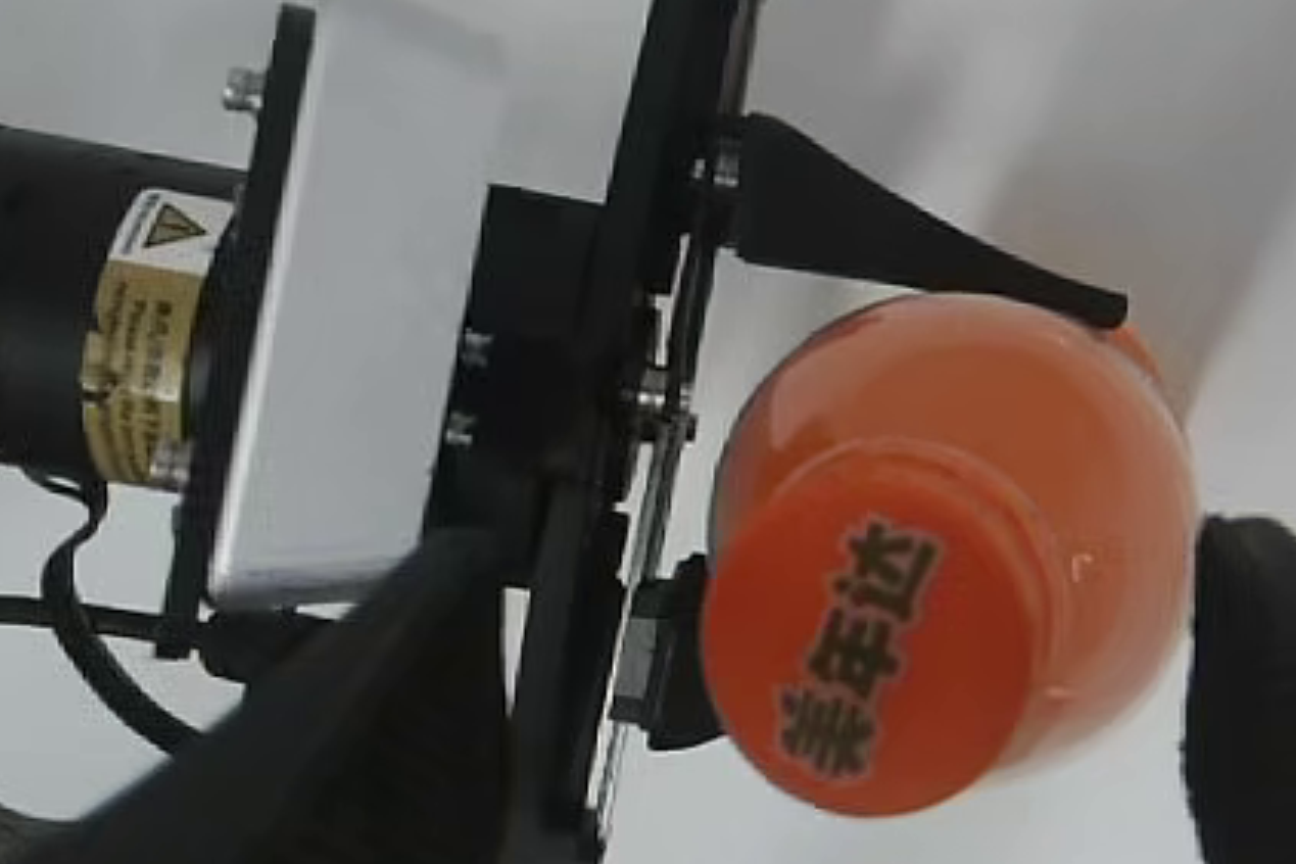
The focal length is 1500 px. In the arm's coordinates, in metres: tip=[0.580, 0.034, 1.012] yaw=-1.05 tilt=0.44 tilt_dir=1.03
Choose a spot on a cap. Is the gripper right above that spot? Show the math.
Cap: at (871, 648)
Where the gripper would land: (869, 626)
Offset right in the image ≈ 0.000 m
Offset up in the image ≈ -0.002 m
Image right, in the arm's axes = (cos(yaw), sin(yaw)) = (cos(-1.05), sin(-1.05)) = (0.498, -0.867)
Image up, in the arm's axes = (-sin(yaw), cos(yaw)) = (0.867, 0.498)
Move = offset right * image right + offset up * image up = 0.000 * (0.498, -0.867) + (-0.002) * (0.867, 0.498) = (-0.002, -0.001) m
Target = tip + move = (0.580, 0.034) + (-0.002, -0.001) = (0.578, 0.033) m
Length of the move = sqrt((-0.002)^2 + (-0.001)^2) = 0.002 m
Lined up (within 0.02 m)? 0.002 < 0.02, so yes
